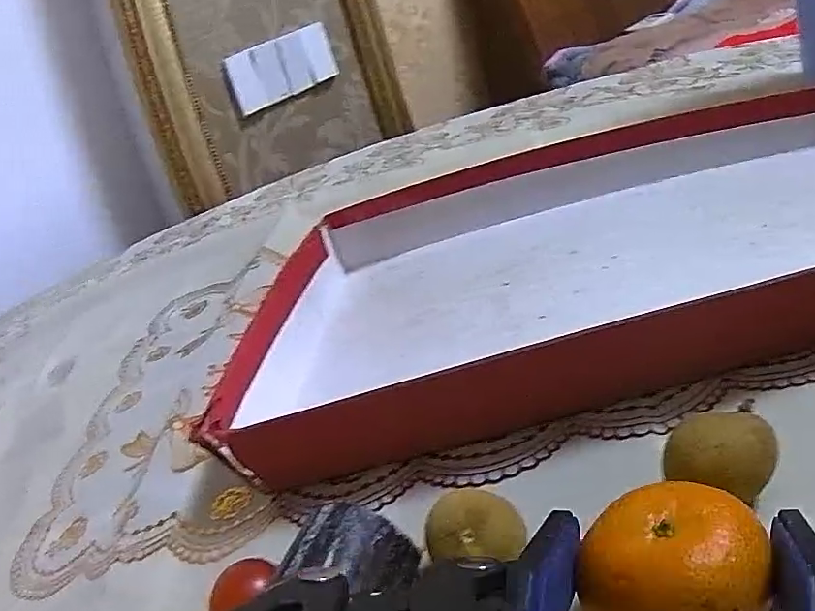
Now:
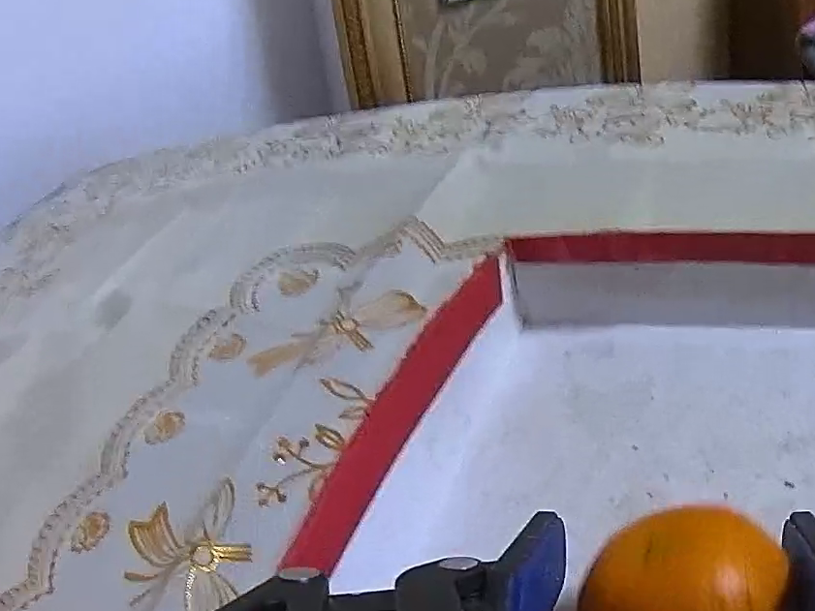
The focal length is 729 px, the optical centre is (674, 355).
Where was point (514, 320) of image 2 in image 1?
[339, 268]
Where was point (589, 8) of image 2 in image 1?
[362, 95]
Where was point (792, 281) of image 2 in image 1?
[497, 191]
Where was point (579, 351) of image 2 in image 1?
[380, 270]
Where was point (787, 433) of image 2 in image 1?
[503, 264]
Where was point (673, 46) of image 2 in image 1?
[440, 110]
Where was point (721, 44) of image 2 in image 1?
[481, 96]
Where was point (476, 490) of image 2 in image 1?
[331, 342]
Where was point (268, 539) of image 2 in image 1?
hidden
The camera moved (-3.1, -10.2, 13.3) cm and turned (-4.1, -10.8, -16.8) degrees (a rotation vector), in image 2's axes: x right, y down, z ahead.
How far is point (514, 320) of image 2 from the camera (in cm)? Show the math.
Match in image 1: (339, 268)
Lens distortion: too large to triangulate
Depth ≈ 25.0 cm
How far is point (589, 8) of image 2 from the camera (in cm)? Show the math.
Match in image 1: (362, 95)
Lens distortion: too large to triangulate
Depth ≈ 89.2 cm
